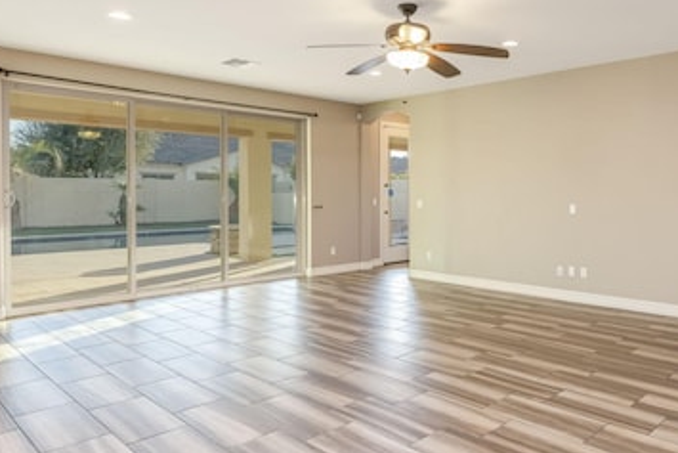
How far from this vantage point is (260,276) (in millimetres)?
8377

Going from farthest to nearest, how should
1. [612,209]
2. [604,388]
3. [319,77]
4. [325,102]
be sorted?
1. [325,102]
2. [319,77]
3. [612,209]
4. [604,388]

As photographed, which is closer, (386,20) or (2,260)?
(386,20)

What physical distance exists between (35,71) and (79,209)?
1.53 metres

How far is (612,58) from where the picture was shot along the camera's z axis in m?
5.56

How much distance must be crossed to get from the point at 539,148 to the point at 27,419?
18.4 feet

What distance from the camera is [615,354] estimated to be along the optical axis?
416 cm

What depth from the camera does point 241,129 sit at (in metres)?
8.01

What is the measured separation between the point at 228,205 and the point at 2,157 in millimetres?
2538

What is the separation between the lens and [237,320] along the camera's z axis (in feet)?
19.1

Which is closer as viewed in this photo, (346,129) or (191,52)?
(191,52)

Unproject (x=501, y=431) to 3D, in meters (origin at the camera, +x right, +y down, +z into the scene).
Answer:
(0.90, 1.12, 2.95)

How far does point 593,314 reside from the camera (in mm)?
5543

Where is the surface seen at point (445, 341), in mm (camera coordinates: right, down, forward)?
(953, 999, 4767)

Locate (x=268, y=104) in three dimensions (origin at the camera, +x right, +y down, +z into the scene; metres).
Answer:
(-0.96, -1.75, 8.04)

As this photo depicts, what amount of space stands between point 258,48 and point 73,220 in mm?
2988

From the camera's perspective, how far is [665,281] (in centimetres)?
542

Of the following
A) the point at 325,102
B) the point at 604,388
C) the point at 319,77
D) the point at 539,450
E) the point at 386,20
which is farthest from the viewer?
the point at 325,102

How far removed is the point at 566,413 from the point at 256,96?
6.13m

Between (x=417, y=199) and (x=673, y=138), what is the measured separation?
3.87 metres

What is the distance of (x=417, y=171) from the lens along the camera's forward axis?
8298mm

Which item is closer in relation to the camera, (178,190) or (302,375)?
(302,375)

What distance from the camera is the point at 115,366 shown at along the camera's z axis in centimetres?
448
